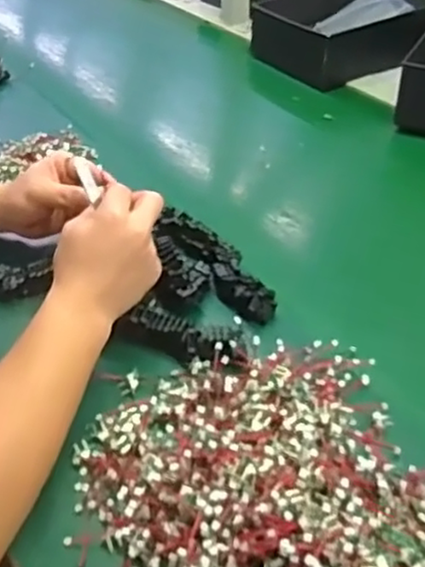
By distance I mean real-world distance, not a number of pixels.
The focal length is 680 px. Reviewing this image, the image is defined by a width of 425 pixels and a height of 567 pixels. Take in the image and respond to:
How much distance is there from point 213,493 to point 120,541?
72mm

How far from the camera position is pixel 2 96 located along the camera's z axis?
1.01 meters

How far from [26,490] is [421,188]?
26.69 inches

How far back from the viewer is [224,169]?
4.550 ft

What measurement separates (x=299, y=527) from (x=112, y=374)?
0.21 meters

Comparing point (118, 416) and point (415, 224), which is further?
point (415, 224)

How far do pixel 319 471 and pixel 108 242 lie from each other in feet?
0.73

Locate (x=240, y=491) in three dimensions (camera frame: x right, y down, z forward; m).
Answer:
(0.015, 0.128, 0.466)

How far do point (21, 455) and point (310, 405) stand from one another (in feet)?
0.68

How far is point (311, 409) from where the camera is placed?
20.50 inches

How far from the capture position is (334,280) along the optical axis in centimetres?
104.5

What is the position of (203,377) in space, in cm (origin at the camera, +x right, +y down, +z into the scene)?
(-1.0, 7.3, 57.8)

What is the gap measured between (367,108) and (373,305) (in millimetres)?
278

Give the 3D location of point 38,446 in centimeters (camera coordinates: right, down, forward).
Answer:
(-12.3, 11.1, 48.8)

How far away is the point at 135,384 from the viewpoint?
0.57 metres

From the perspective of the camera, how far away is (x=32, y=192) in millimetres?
646

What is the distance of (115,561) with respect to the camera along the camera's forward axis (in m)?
0.48

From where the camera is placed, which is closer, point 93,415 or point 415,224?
point 93,415

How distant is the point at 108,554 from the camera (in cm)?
47.9

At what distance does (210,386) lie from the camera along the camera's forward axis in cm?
55.9
